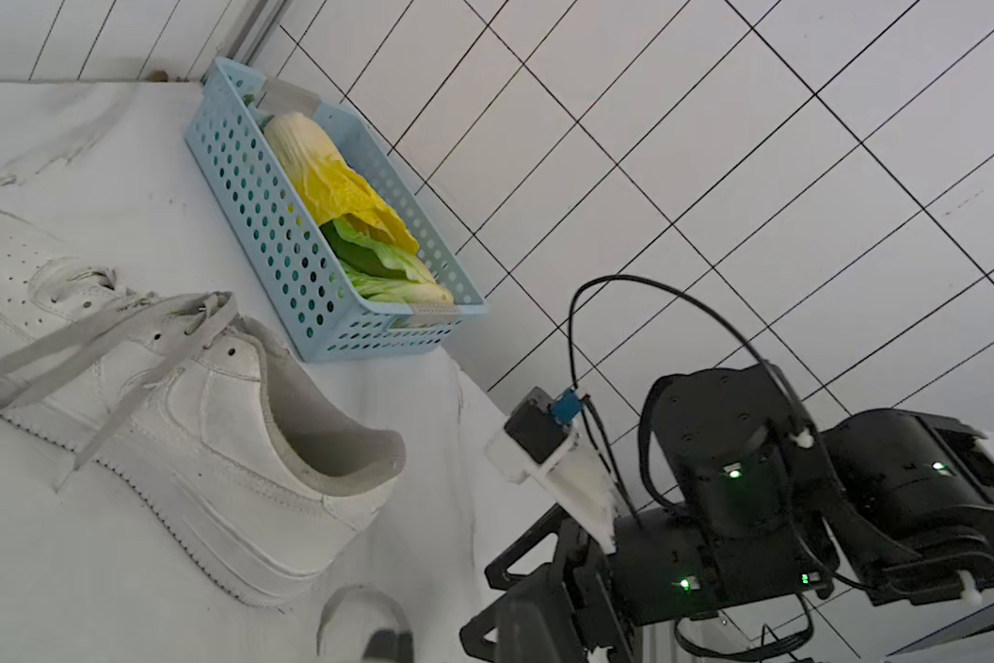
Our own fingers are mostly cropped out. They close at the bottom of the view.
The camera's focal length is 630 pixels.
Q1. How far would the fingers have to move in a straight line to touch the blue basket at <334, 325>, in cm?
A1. 40

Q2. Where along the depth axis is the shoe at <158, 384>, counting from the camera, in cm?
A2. 31

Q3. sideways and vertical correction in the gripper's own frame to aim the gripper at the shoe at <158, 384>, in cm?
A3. left by 13, down by 9

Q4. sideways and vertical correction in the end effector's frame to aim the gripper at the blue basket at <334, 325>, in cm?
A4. left by 6, down by 16

